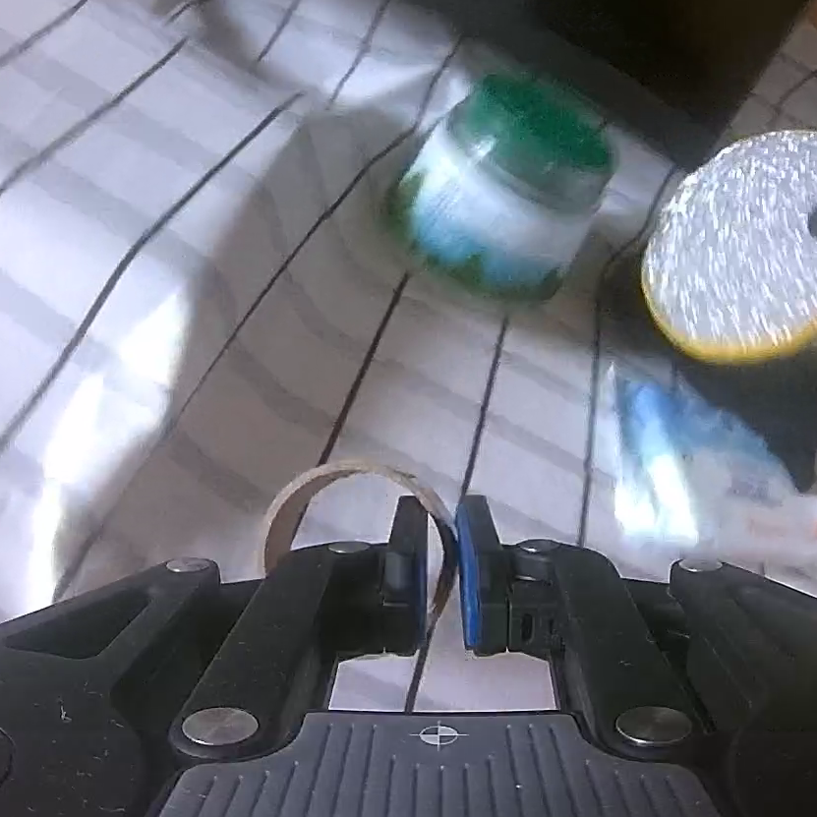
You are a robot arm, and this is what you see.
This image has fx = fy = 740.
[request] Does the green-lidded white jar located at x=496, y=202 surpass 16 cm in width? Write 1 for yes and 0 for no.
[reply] 0
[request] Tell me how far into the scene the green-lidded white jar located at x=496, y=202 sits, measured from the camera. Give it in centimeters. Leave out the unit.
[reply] 28.1
